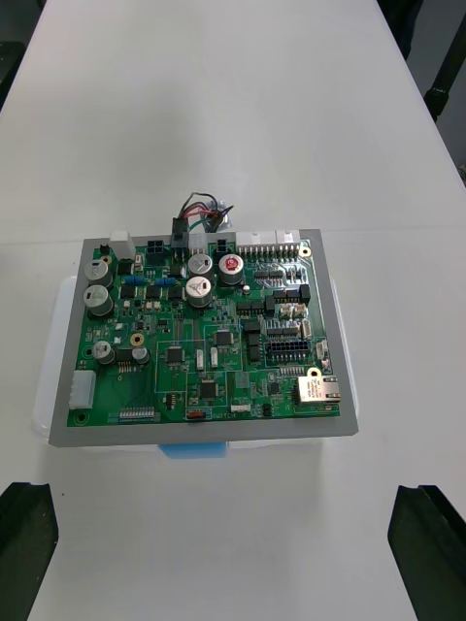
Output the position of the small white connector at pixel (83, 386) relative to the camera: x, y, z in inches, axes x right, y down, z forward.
[-3.6, 1.9, 9.6]
